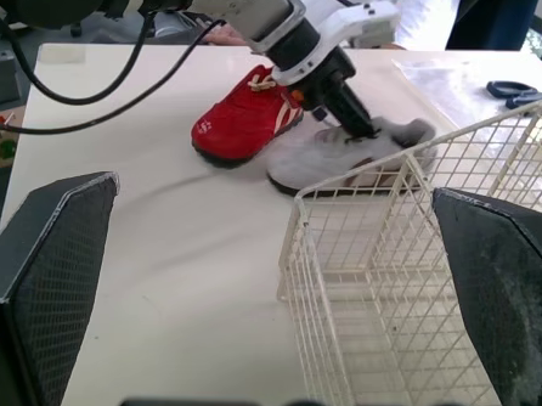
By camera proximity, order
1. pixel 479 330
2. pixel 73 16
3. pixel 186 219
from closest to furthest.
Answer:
pixel 479 330, pixel 73 16, pixel 186 219

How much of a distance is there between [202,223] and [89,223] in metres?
0.322

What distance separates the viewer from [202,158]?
0.466 meters

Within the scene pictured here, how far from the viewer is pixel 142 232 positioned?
0.387 m

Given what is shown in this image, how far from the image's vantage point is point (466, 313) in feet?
0.295

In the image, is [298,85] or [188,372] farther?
[298,85]

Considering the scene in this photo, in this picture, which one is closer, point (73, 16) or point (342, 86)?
point (73, 16)

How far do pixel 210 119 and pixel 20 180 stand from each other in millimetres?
181

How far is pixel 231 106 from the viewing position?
46.4 centimetres

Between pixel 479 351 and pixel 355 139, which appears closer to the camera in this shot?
pixel 479 351

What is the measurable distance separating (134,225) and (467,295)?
1.106 feet

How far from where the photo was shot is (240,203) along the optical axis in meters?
0.425

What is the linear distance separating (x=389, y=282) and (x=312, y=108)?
17.9 centimetres

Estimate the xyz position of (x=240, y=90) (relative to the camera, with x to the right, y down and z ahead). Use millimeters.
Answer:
(-32, -115, 476)

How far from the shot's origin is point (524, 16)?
0.912 meters

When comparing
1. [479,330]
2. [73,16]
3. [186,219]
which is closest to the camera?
[479,330]

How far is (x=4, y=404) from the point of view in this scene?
0.063 m

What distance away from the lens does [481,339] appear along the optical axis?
0.084m

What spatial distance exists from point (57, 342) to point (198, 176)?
38.0 cm

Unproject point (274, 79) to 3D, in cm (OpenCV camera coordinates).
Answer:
(0.2, -11.4, 43.2)

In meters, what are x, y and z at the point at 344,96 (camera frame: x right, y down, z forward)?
(0.067, -0.098, 0.432)

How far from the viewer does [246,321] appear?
335 mm

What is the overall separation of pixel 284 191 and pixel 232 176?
0.052 m
